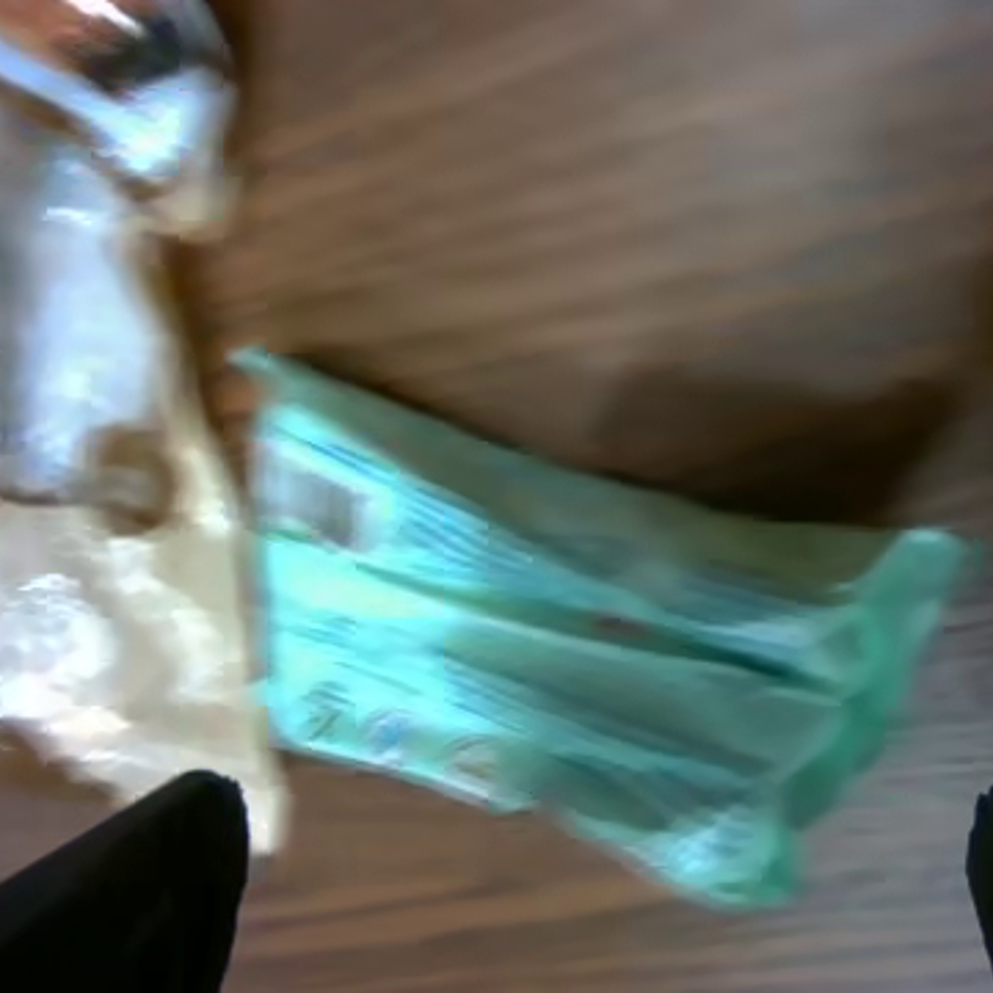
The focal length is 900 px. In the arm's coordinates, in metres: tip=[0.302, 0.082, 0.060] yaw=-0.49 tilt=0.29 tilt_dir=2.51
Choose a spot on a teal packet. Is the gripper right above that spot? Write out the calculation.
Teal packet: at (610, 657)
Where the gripper would land: (698, 618)
Gap right in the image ≈ -0.014 m
Gap up in the image ≈ -0.008 m
Image right, in the arm's axes = (cos(yaw), sin(yaw)) = (cos(-0.49), sin(-0.49)) = (0.882, -0.471)
Image up, in the arm's axes = (-sin(yaw), cos(yaw)) = (0.471, 0.882)
Move = gap right · image right + gap up · image up = -0.014 · (0.882, -0.471) + (-0.008) · (0.471, 0.882) = (-0.016, 0.000) m
Target = tip + move = (0.302, 0.082) + (-0.016, 0.000) = (0.286, 0.082) m
Distance to move = √((-0.016)² + 0.000²) = 0.016 m
Lined up (within 0.02 m)? 0.016 < 0.02, so yes
